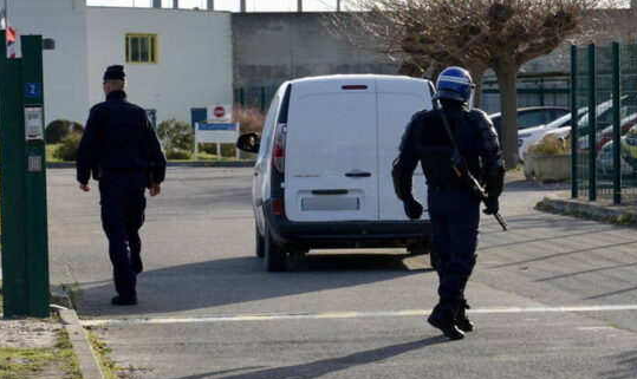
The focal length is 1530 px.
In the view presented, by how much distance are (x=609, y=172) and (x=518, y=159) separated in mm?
13257

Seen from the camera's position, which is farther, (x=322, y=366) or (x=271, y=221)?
(x=271, y=221)

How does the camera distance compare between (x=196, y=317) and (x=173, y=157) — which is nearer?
(x=196, y=317)

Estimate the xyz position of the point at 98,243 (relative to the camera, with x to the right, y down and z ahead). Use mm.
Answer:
(-2580, 639, 18132)

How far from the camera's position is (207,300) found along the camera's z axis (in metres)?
12.3

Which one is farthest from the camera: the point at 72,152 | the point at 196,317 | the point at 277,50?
the point at 277,50

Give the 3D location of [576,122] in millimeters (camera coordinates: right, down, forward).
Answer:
(3761, -984, 22274)

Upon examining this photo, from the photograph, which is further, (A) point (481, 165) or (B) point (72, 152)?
(B) point (72, 152)

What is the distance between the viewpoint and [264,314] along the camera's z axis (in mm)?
11322

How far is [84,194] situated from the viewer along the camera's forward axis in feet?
93.6

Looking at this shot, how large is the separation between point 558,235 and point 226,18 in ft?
140

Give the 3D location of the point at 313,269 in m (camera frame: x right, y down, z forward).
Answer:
(-0.05, 0.77, 14.76)

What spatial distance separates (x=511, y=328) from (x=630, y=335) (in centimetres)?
85

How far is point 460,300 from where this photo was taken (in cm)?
985

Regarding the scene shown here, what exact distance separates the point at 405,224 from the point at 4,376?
257 inches

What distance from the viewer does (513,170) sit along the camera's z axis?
109ft

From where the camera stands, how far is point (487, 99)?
50.7 meters

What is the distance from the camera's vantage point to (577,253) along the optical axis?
51.3 feet

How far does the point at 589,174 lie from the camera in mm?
21692

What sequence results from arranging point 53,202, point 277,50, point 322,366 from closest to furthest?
point 322,366
point 53,202
point 277,50

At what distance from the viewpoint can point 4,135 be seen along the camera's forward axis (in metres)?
10.7

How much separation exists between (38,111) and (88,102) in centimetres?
4641

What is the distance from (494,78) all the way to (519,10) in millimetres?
19459
